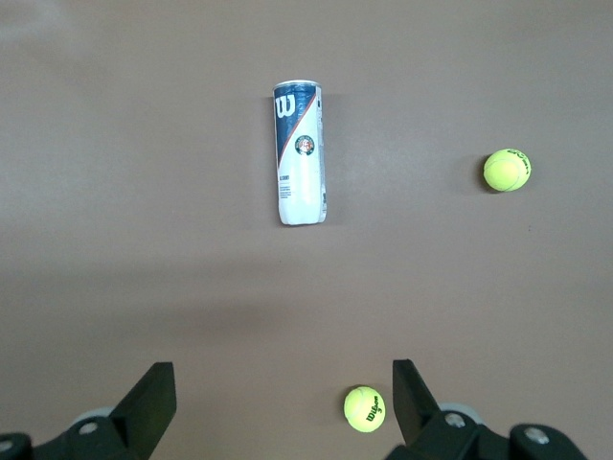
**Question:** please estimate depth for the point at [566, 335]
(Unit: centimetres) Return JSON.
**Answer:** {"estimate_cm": 64.2}

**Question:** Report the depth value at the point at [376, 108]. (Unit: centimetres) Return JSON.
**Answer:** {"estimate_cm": 60.9}

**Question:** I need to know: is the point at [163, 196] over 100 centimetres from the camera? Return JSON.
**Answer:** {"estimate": false}

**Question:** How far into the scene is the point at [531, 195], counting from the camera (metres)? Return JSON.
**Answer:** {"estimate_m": 0.622}

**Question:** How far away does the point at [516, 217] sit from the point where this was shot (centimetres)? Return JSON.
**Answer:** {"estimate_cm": 62.4}

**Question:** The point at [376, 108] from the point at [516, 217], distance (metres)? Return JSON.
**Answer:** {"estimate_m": 0.299}

